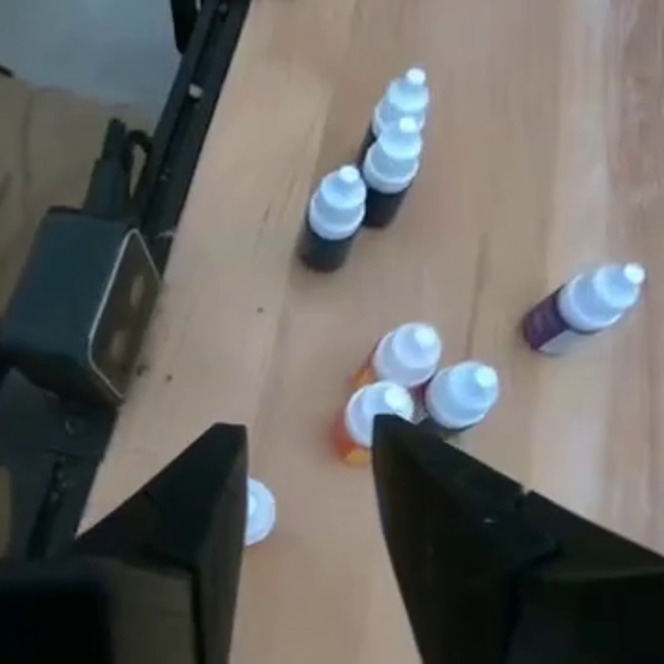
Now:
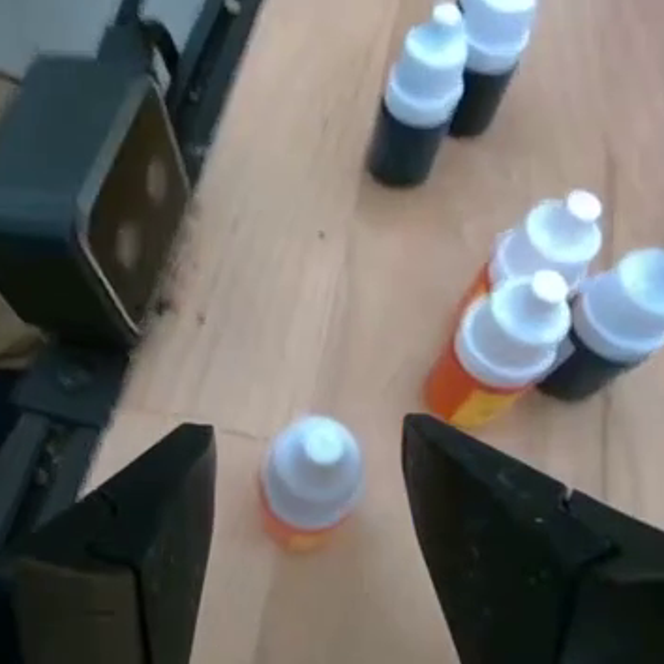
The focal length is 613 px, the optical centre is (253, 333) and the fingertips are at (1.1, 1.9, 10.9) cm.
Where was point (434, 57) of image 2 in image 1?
[340, 201]
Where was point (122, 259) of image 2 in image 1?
[114, 355]
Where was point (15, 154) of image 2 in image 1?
[40, 297]
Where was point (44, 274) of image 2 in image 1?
[59, 374]
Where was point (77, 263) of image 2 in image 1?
[85, 371]
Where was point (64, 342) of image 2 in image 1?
[68, 400]
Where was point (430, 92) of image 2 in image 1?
[340, 221]
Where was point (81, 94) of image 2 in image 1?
[85, 248]
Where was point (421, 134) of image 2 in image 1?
[335, 242]
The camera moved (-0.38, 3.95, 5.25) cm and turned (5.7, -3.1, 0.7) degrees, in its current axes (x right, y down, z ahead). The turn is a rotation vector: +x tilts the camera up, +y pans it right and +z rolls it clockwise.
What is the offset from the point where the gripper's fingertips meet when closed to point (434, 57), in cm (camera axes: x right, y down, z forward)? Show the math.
In image 1: (340, 201)
Lens distortion: small
Without the rotation = (340, 201) rotated by (-5.7, 3.1, -0.7) degrees = (371, 262)
Parallax in y = 262 - 57 = 205 px
Pixels from centre = 262 - 333 = -71 px
Depth = (focal length × move down - pixels from centre × move ahead) / parallax = (613 × 3.95 - (-71) × 5.25) / 205 = (2421.35 - (-372.75)) / 205 = 2794.1 / 205 = 13.6 cm
Right of the camera = (x - centre x) × depth / focal length = (434 - 253) × 13.6 / 613 = 4.0 cm
Down from the camera = (y - centre y) × depth / focal length = (57 - 333) × 13.6 / 613 = -6.1 cm
From the fingertips = (right, down, depth) - fingertips = (4.0, -6.1, 13.6) - (1.1, 1.9, 10.9) = (2.9, -8.0, 2.7) cm
Between the fingers? no
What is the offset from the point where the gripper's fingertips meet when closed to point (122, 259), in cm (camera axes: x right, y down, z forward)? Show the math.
In image 1: (114, 355)
Lens distortion: small
Without the rotation = (114, 355) rotated by (-5.7, 3.1, -0.7) degrees = (148, 417)
Parallax in y = 417 - 259 = 158 px
Pixels from centre = 417 - 333 = 84 px
Depth = (focal length × move down - pixels from centre × move ahead) / parallax = (613 × 3.95 - 84 × 5.25) / 158 = (2421.35 - 441) / 158 = 1980.35 / 158 = 12.5 cm
Right of the camera = (x - centre x) × depth / focal length = (122 - 253) × 12.5 / 613 = -2.7 cm
Down from the camera = (y - centre y) × depth / focal length = (259 - 333) × 12.5 / 613 = -1.5 cm
From the fingertips = (right, down, depth) - fingertips = (-2.7, -1.5, 12.5) - (1.1, 1.9, 10.9) = (-3.8, -3.4, 1.6) cm
Between the fingers? no
